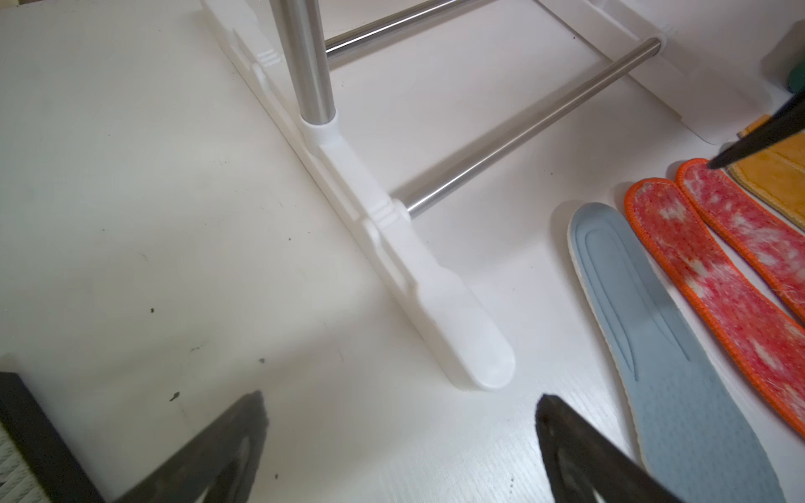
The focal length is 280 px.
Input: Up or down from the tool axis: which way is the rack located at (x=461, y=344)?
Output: down
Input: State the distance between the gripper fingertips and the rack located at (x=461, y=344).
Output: 6.8 cm
